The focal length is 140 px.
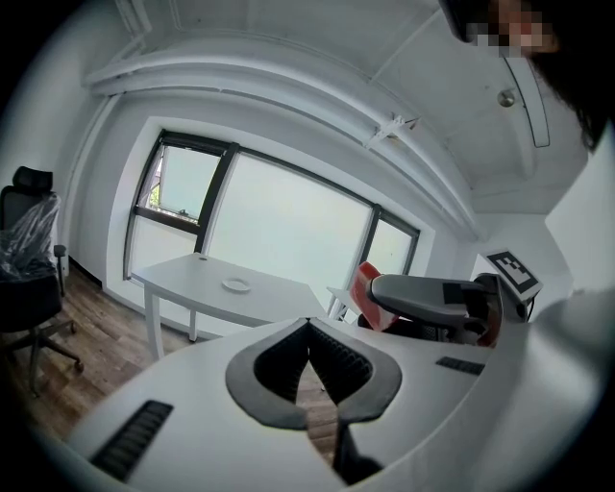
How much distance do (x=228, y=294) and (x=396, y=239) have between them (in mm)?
1969

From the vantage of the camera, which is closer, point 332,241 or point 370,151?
point 370,151

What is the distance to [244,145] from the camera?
1134 mm

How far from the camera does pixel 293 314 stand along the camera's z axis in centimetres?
59.1

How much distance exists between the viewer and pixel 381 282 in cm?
10.5

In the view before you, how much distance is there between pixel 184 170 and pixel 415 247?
3031 mm

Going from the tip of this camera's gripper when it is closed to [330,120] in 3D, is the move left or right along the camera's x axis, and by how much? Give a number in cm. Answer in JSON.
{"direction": "right", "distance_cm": 15.0}

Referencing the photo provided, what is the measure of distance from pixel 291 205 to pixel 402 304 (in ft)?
4.654

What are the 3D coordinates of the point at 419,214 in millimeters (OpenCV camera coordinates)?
(1323, -374, 1463)

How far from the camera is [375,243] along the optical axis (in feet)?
5.504

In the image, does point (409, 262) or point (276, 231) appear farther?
point (409, 262)

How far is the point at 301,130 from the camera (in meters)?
1.020

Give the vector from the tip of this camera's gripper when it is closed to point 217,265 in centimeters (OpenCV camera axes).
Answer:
(-58.7, 7.2, 72.3)

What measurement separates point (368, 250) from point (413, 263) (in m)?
0.849

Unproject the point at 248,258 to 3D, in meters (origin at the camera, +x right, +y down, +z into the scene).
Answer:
(-0.587, 0.117, 1.354)

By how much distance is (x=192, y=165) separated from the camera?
1131 mm

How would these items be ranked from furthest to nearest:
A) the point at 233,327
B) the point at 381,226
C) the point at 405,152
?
1. the point at 381,226
2. the point at 233,327
3. the point at 405,152

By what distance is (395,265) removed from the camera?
5.976ft

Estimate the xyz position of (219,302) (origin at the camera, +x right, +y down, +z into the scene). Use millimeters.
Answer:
(-336, 213, 479)

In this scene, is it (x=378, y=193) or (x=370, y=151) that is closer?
(x=370, y=151)

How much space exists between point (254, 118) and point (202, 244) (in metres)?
1.170

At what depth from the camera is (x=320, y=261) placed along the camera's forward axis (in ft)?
5.071

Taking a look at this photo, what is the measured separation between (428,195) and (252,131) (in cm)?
186.9

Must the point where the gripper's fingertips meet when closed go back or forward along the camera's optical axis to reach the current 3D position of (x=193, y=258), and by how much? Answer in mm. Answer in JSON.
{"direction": "forward", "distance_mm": 679}

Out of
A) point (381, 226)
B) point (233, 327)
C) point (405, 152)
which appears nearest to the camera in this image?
point (405, 152)

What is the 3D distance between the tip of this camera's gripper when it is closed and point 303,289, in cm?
88.9

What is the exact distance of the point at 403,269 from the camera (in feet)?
6.146
